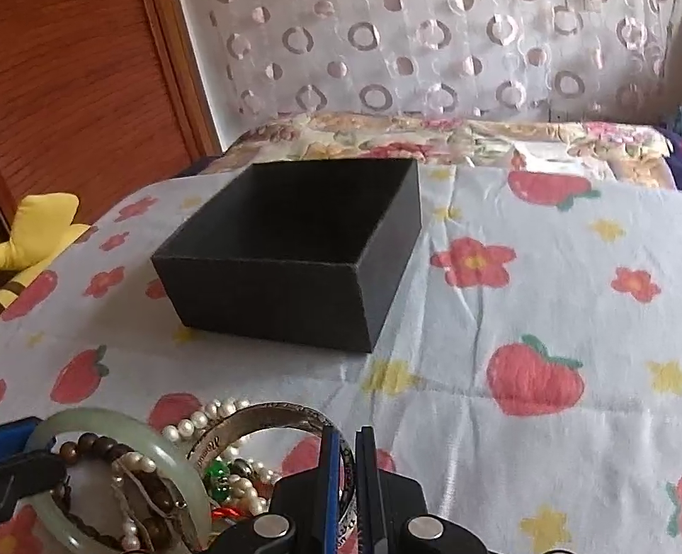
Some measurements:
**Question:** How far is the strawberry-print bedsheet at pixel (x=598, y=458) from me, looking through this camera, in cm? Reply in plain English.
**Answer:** Relative to the camera, the strawberry-print bedsheet at pixel (x=598, y=458) sits at a depth of 15.1 centimetres.

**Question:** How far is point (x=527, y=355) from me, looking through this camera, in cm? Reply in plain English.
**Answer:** Relative to the camera, point (x=527, y=355) sits at a depth of 20.5 centimetres.

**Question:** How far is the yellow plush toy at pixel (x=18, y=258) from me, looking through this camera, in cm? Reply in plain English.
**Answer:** Relative to the camera, the yellow plush toy at pixel (x=18, y=258) sits at a depth of 60.1 centimetres.

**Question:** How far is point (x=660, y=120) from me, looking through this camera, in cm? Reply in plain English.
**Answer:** Relative to the camera, point (x=660, y=120) sits at a depth of 158.7 centimetres.

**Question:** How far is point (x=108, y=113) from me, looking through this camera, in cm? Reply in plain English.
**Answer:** Relative to the camera, point (x=108, y=113) sits at a depth of 99.1 centimetres.

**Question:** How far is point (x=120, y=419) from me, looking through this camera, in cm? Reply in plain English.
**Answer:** Relative to the camera, point (x=120, y=419) sits at a depth of 11.7 centimetres.

